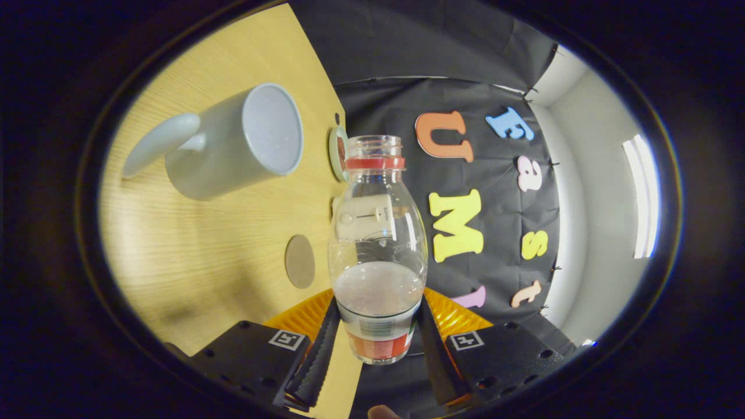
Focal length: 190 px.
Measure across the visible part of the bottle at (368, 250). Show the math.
Actual size: about 5.4 cm
Edges: (328, 250), (426, 250)
Size in pixels = 426 - 328 = 98 px
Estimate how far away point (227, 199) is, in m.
0.160
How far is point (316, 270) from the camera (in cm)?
32.6
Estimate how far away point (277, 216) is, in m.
0.250
